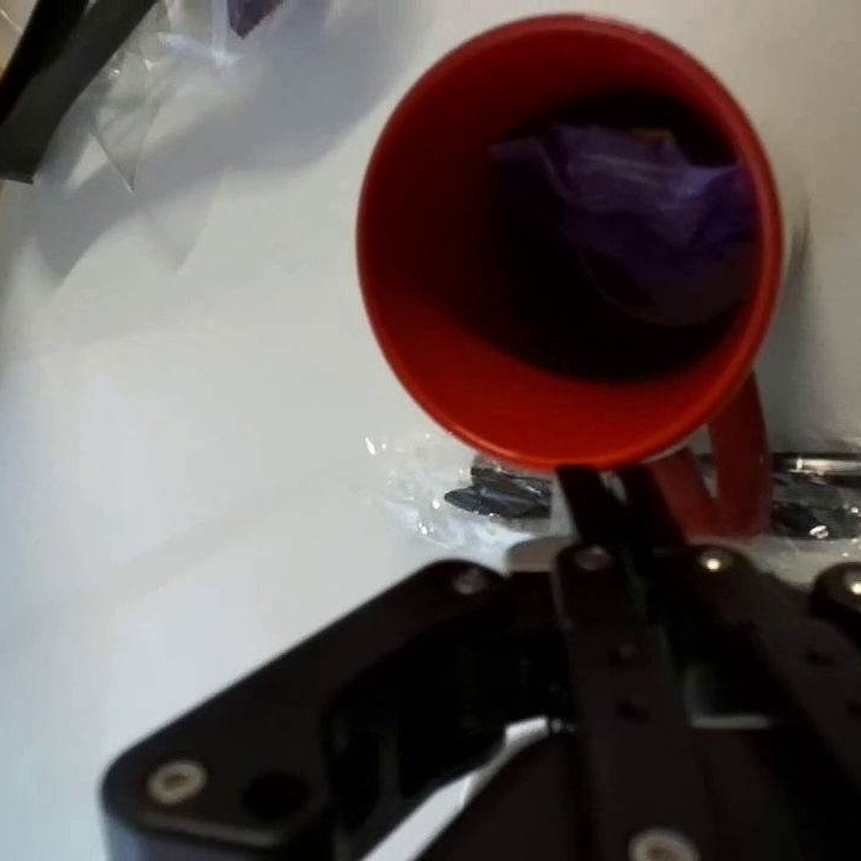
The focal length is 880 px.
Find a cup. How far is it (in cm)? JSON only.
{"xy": [548, 378], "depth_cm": 21.6}
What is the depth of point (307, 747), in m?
0.090
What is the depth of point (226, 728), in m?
0.092
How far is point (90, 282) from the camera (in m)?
0.389
